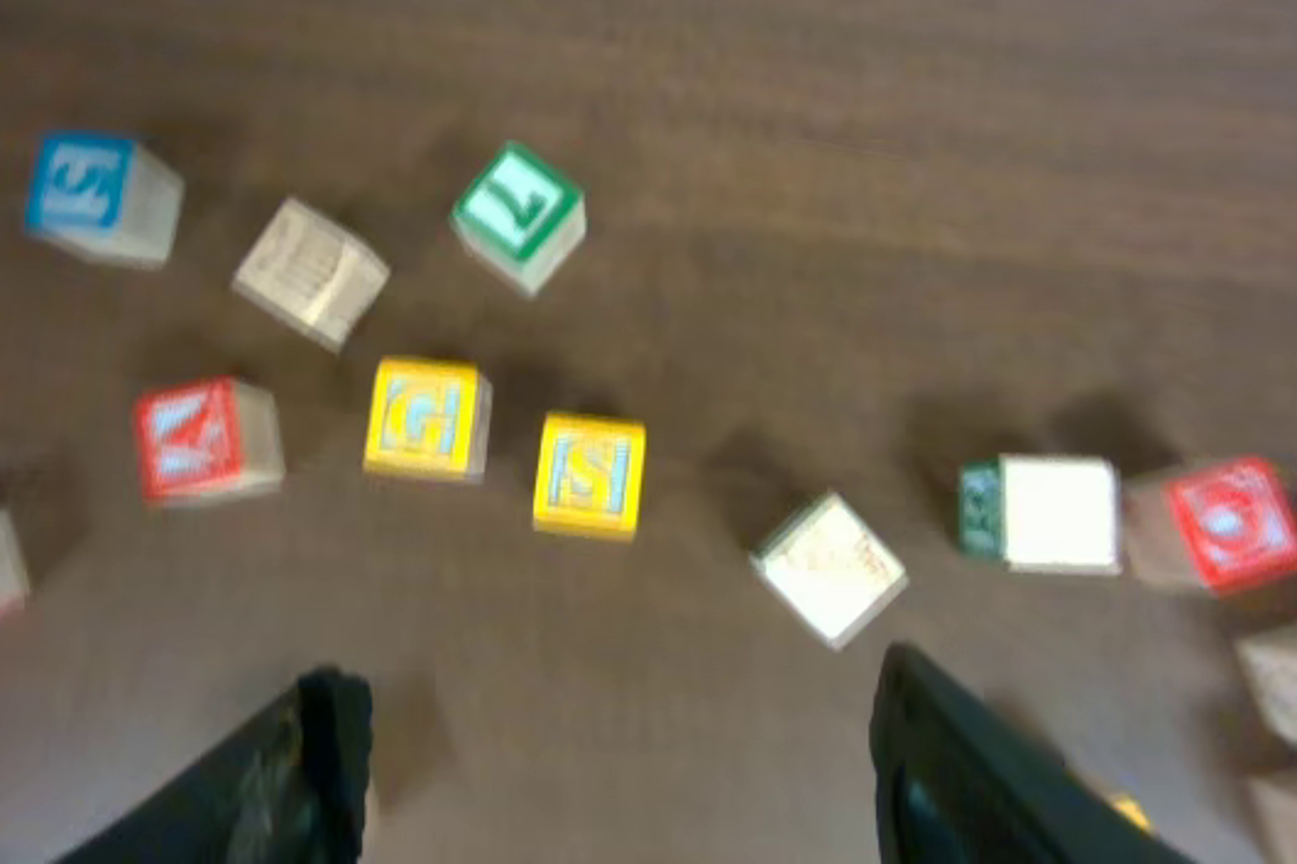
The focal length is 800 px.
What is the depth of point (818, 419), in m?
0.27
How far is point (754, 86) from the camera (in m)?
0.28
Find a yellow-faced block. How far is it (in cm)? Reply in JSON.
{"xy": [595, 449], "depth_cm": 23.7}
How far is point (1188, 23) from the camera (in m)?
0.28
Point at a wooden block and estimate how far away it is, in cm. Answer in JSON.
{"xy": [520, 216], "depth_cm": 25.0}
